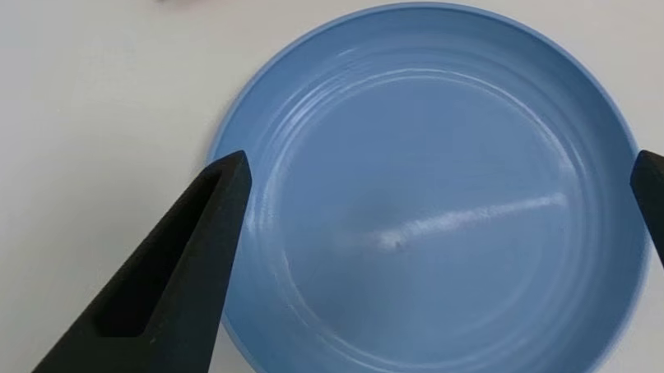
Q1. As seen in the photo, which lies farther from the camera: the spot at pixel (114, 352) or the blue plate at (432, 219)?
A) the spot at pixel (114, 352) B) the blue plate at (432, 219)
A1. B

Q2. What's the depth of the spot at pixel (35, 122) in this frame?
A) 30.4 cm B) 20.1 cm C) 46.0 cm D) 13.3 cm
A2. A

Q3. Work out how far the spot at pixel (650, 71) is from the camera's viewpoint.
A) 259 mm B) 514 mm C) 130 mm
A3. A

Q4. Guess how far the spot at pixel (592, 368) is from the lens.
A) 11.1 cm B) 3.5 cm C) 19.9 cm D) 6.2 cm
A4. C

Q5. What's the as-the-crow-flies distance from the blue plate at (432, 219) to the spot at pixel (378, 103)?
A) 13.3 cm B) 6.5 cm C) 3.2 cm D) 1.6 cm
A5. B

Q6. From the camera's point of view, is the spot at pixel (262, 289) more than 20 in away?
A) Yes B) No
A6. B

